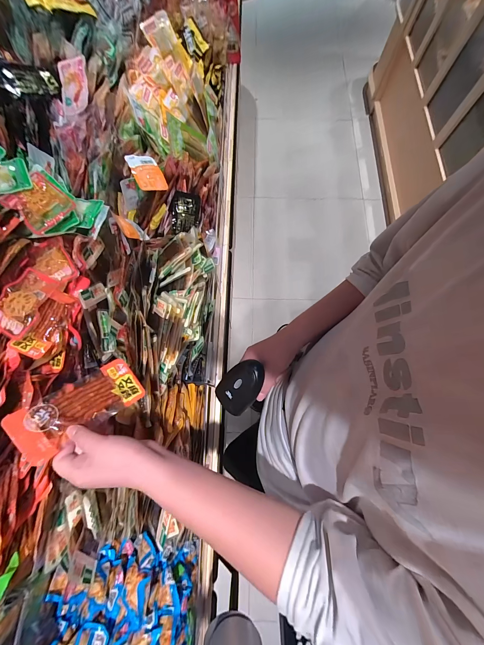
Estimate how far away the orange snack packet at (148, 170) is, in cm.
61.6
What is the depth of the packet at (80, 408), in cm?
34.6
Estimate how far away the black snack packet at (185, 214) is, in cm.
67.2
